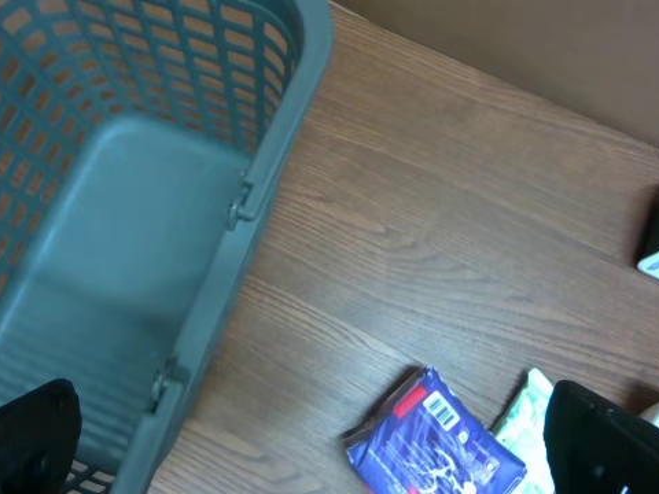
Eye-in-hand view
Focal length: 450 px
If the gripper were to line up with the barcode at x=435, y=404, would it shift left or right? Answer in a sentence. Relative to my fingers, the barcode at x=435, y=404 is on my right.
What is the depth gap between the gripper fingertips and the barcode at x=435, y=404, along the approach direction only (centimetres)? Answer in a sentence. Moving straight along its axis, the tool tip reaches the level of the barcode at x=435, y=404 after 24.6 centimetres.
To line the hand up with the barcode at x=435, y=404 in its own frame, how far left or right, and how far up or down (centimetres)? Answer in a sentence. In the gripper frame, pointing the fingers straight at the barcode at x=435, y=404 calls for a shift of 12.5 centimetres right and 24.7 centimetres down.
